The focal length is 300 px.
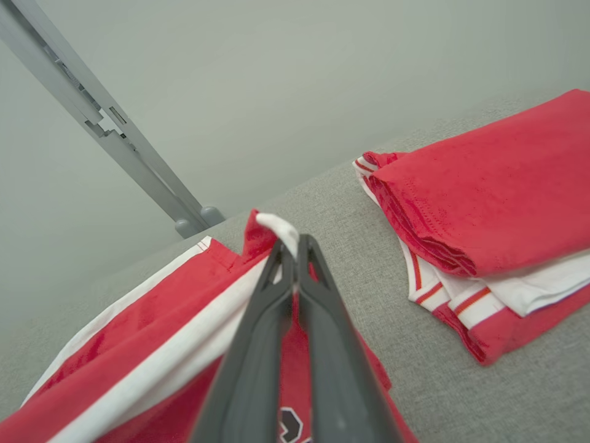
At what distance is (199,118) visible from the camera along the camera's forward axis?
561 mm

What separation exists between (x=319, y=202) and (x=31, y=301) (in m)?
0.88

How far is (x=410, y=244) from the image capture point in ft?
0.72

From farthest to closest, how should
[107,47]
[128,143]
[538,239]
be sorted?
[128,143], [107,47], [538,239]

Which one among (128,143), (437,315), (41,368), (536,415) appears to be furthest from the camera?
(128,143)

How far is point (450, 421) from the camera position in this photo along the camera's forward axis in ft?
0.50

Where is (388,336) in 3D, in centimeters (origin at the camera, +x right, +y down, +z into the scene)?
(5.9, 7.2, 19.2)

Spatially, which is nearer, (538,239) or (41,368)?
(538,239)

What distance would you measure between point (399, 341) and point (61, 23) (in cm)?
61.6

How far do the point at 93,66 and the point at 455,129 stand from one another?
1.797 feet

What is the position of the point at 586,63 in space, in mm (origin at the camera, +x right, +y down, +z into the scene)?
(607, -330, 617)

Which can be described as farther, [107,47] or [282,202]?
[107,47]

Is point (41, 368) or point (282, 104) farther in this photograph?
point (282, 104)

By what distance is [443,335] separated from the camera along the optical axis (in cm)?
18.1

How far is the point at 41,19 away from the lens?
0.43 meters

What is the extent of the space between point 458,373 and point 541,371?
0.126 feet

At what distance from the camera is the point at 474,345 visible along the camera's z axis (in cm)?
16.7

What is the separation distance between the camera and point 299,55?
525 millimetres

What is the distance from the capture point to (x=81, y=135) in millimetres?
540

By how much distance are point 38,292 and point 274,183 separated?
68.3 cm

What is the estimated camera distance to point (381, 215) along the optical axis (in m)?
0.27

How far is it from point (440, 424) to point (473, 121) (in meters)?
0.30

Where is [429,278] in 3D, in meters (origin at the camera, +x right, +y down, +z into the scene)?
(0.089, 0.038, 0.204)
